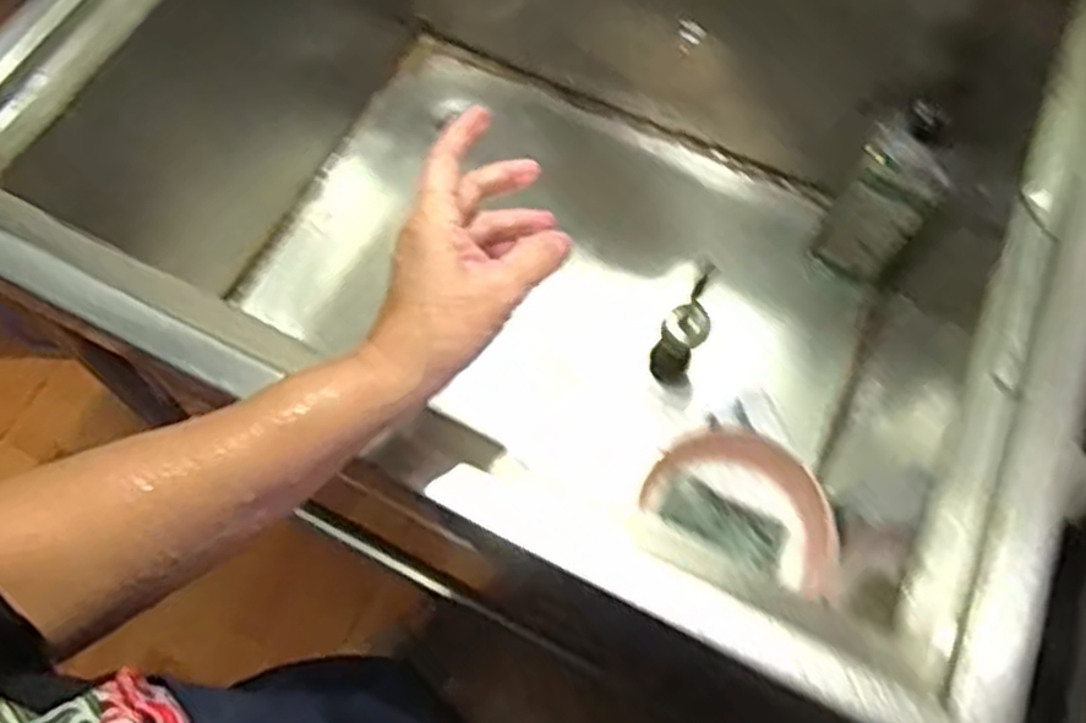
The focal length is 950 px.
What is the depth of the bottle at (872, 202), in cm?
90.4
